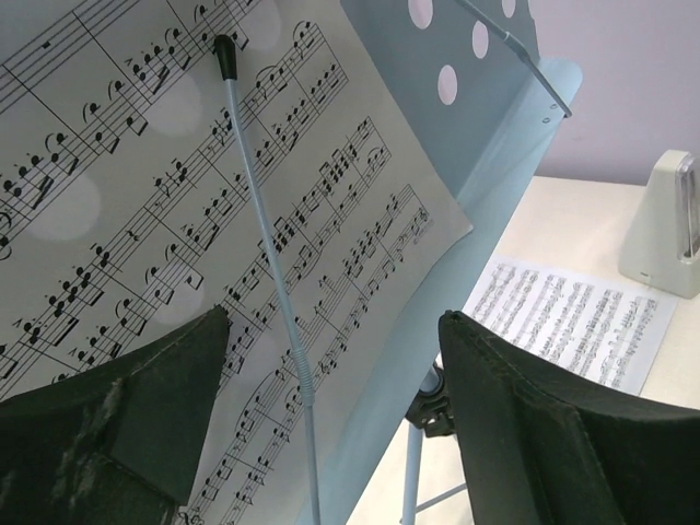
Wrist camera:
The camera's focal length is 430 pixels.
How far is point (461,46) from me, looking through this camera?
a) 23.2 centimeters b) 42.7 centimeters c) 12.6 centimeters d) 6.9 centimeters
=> a) 23.2 centimeters
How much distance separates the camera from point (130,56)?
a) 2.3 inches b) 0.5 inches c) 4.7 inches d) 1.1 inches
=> c) 4.7 inches
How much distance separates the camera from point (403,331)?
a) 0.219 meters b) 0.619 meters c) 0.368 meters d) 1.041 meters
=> a) 0.219 meters
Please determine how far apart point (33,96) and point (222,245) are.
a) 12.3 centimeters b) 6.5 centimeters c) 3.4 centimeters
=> b) 6.5 centimeters
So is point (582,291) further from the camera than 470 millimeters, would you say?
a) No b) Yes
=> b) Yes
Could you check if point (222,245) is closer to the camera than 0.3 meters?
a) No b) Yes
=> b) Yes
